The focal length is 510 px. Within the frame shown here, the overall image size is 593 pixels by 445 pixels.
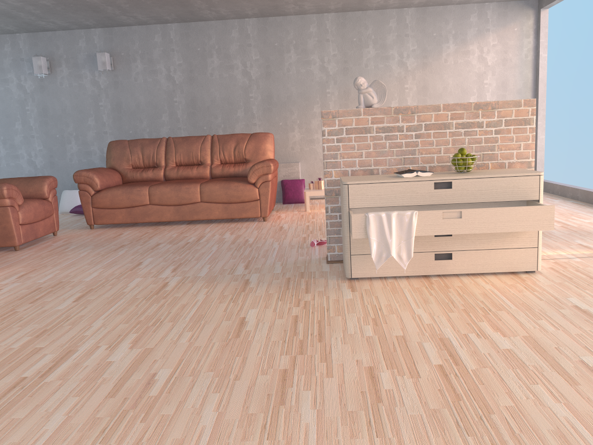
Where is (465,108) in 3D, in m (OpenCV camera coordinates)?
(1.12, -0.76, 3.40)

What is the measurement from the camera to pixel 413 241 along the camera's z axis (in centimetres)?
288

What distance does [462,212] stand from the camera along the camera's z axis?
2853mm

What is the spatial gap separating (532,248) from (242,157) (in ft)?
12.5

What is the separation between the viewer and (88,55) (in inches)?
277

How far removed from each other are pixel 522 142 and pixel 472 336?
1734mm

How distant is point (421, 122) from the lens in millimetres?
3431

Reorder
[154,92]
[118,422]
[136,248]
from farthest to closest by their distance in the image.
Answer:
1. [154,92]
2. [136,248]
3. [118,422]

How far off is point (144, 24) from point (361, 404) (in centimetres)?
647

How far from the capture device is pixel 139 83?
7.06m

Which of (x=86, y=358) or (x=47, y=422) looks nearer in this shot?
(x=47, y=422)

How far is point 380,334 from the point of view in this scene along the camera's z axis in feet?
7.58

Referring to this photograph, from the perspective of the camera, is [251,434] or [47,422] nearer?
[251,434]

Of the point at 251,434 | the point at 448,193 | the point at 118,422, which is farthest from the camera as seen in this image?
the point at 448,193

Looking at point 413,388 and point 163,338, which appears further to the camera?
point 163,338

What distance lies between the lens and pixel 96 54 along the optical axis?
23.0 feet

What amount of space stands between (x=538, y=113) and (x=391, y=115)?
4308 millimetres

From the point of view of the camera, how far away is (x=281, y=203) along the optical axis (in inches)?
277

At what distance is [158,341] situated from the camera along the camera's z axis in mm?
2366

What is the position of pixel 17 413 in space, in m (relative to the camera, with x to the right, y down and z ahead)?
(-0.97, 0.66, 1.79)

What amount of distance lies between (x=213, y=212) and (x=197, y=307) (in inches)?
110

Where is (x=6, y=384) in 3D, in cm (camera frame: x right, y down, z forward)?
(-114, 63, 201)

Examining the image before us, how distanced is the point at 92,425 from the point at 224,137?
190 inches
